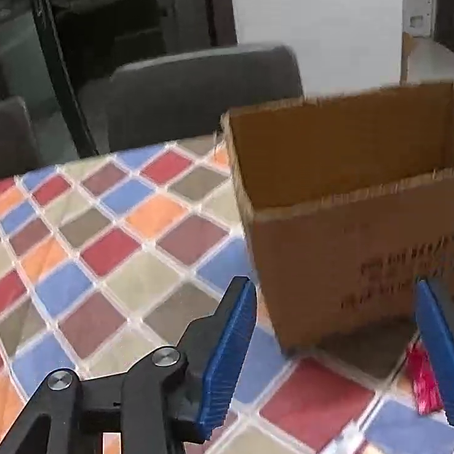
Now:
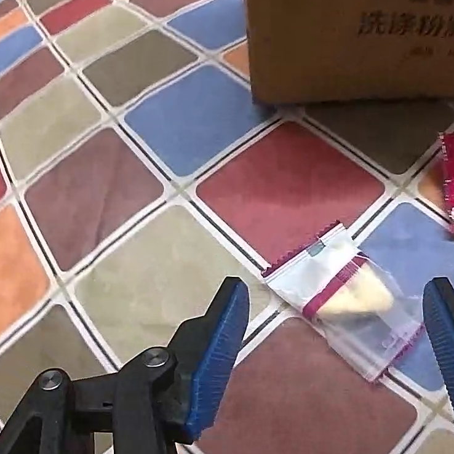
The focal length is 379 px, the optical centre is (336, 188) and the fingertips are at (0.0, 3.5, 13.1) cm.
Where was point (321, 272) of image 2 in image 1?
[345, 452]
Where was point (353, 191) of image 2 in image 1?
[355, 399]
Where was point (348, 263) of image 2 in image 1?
[359, 445]
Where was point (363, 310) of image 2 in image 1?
out of view
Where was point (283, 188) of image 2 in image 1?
[313, 404]
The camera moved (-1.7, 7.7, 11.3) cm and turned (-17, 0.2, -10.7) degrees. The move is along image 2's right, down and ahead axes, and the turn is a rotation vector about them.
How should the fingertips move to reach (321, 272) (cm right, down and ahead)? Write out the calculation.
Same point in image 1: (345, 452)
Lens distortion: too large to triangulate
Depth ≈ 14.9 cm
Right of the camera = (x - centre x) × depth / focal length = (321 - 336) × 14.9 / 379 = -0.6 cm
Down from the camera = (y - centre y) × depth / focal length = (272 - 188) × 14.9 / 379 = 3.3 cm
Offset = (right, down, depth) - fingertips = (-0.6, 3.3, 14.9) - (0.0, 3.5, 13.1) = (-0.6, -0.2, 1.8) cm
Between the fingers? no
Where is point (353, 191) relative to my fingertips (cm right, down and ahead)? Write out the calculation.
Same point in image 1: (355, 399)
Lens distortion: too large to triangulate
Depth ≈ 18.0 cm
Right of the camera = (x - centre x) × depth / focal length = (353 - 336) × 18.0 / 379 = 0.8 cm
Down from the camera = (y - centre y) × depth / focal length = (191 - 188) × 18.0 / 379 = 0.1 cm
Offset = (right, down, depth) - fingertips = (0.8, 0.1, 18.0) - (0.0, 3.5, 13.1) = (0.8, -3.4, 4.9) cm
Between the fingers? no
